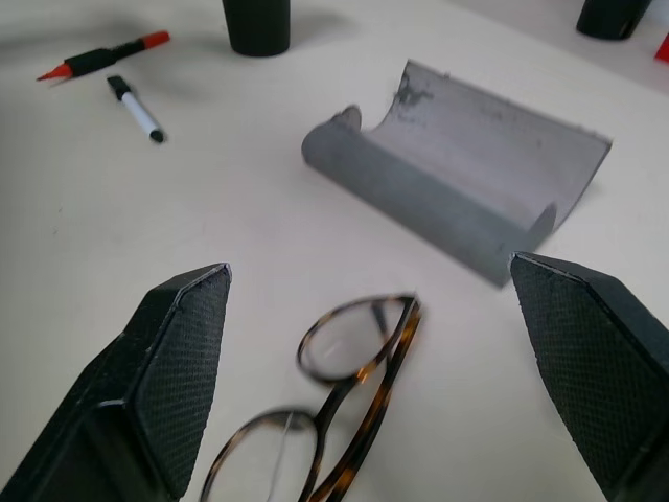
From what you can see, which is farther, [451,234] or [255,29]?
[255,29]

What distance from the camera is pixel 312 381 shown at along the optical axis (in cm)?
18.0

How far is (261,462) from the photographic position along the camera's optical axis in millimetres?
157

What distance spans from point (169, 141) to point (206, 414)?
0.272m

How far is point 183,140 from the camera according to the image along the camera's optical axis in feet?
1.016

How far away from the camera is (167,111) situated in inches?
13.39

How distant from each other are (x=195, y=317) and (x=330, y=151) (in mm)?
216

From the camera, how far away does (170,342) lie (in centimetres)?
6.7

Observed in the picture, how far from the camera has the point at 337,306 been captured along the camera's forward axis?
20.8 cm

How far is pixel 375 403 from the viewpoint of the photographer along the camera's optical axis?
0.562 ft

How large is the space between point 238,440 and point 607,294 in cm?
14.2

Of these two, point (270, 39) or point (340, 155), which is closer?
point (340, 155)

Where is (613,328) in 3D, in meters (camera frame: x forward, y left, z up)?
(0.065, -0.045, -0.013)

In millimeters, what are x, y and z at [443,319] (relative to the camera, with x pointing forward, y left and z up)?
(204, -56, -35)

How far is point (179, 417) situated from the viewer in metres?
0.068

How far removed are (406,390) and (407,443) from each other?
23mm

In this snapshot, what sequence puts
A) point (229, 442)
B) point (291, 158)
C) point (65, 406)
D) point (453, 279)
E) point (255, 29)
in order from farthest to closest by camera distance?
point (255, 29), point (291, 158), point (453, 279), point (229, 442), point (65, 406)

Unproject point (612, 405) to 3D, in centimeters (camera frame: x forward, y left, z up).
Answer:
(6.5, -4.5, -2.5)

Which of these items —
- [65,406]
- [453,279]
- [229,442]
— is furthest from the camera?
[453,279]

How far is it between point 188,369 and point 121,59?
1.434 ft

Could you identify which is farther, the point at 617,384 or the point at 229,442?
the point at 229,442

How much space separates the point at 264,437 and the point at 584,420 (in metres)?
0.124

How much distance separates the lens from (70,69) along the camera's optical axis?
1.210 ft
